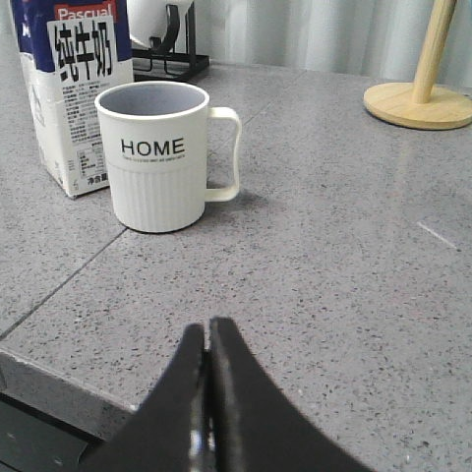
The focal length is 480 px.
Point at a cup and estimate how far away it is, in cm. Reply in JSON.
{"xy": [157, 156], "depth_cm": 33.9}
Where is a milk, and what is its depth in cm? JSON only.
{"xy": [78, 93], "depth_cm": 37.6}
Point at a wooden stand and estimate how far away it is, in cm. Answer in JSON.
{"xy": [421, 98], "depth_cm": 57.7}
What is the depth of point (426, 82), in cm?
56.8
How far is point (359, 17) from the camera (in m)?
0.73
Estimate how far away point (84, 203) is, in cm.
41.9
